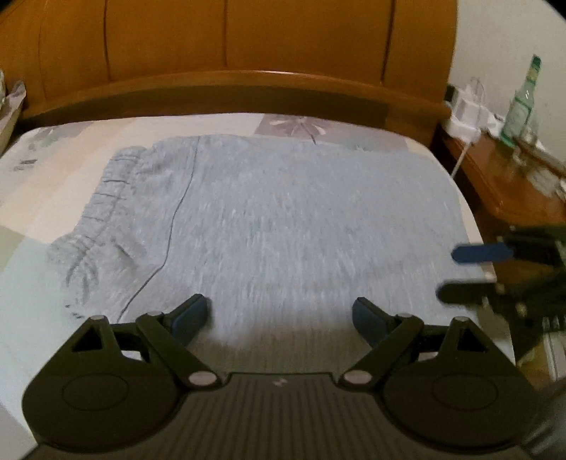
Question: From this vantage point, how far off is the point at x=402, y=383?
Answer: around 5.5 cm

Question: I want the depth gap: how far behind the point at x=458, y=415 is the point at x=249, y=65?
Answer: around 31.6 cm

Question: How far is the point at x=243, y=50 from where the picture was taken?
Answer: around 33.6 cm

